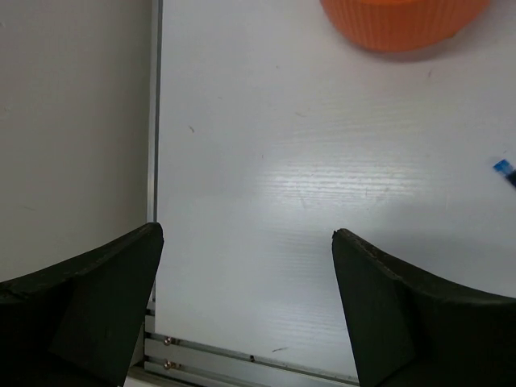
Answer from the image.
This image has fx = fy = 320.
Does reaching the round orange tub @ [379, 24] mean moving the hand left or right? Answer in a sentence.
To bring the tool in line with the round orange tub, nudge it right.
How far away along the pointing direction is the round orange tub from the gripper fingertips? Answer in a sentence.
Measured along the approach axis, the fingertips are short of the round orange tub by 6.0 inches.
